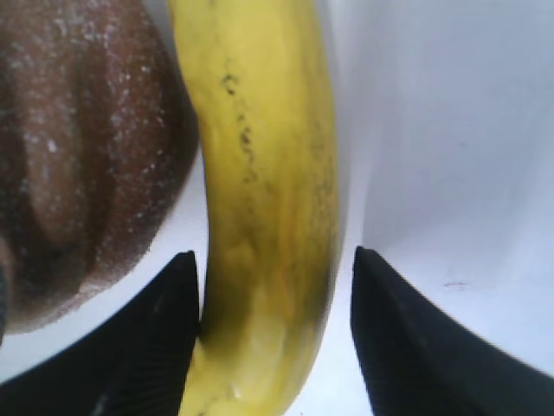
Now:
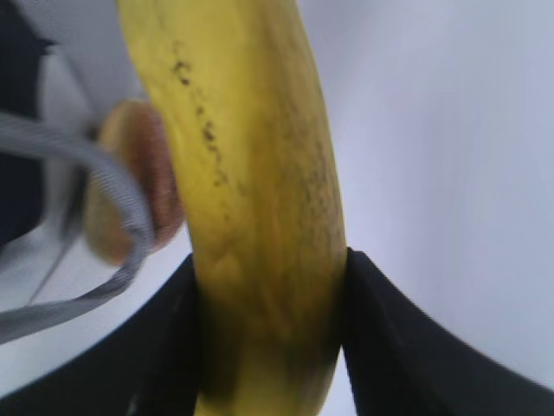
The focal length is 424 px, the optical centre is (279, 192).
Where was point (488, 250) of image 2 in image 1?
out of view
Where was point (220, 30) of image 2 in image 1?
moved
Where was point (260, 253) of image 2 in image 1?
moved
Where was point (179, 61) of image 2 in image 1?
moved
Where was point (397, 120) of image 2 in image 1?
out of view
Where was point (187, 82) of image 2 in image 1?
moved
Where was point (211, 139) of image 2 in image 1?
moved
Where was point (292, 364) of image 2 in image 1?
moved
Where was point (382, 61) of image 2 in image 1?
out of view
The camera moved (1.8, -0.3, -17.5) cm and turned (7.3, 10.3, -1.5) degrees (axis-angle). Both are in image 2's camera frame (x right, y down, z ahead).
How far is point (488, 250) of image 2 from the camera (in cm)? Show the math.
Same point in image 1: out of view, so can't triangulate
Estimated depth ≈ 31.0 cm
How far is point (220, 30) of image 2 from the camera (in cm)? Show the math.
Same point in image 1: it moved, so can't triangulate
Estimated depth ≈ 7.9 cm
